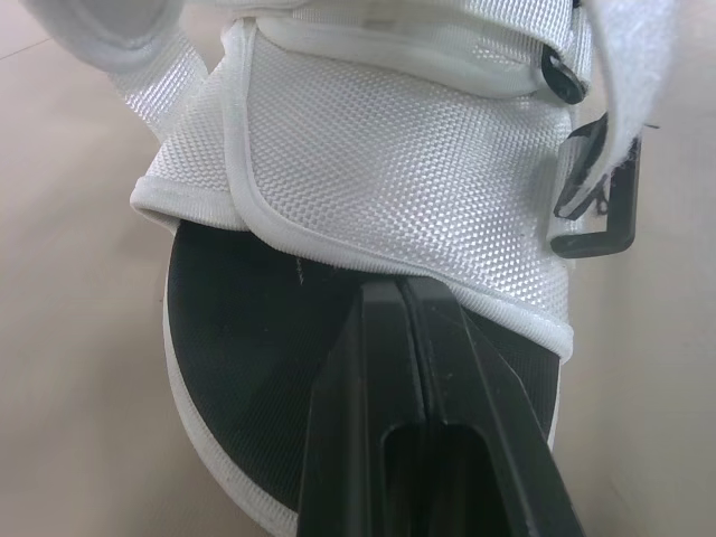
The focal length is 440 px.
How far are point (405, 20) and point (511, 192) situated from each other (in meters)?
0.045

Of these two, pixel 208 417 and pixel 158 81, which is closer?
pixel 208 417

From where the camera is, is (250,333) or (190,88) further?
(190,88)

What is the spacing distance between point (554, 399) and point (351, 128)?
0.072 m

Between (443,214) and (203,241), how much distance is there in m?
0.060

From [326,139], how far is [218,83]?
3.4cm

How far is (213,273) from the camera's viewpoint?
105 millimetres

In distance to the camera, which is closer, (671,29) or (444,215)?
(671,29)

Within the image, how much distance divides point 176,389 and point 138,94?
8.3 centimetres

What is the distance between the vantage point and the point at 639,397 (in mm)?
117

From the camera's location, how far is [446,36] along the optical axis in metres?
0.097

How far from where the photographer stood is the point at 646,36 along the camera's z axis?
0.061m

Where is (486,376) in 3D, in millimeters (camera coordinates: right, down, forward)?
(18, 15, 61)

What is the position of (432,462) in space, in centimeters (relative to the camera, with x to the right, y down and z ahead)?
(0.9, 2.5, 5.7)

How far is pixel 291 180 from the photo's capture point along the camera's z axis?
0.295ft

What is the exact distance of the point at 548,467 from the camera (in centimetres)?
5.5

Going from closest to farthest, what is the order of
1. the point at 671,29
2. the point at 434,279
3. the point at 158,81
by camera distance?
the point at 671,29 < the point at 434,279 < the point at 158,81

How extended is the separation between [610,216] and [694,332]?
0.073 meters

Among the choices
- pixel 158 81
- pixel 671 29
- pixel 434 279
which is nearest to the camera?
pixel 671 29

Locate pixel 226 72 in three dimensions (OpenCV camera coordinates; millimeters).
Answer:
(-32, -48, 106)

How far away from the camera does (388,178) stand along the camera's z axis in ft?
0.296

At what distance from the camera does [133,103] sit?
0.406 ft

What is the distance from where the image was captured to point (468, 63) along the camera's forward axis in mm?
99
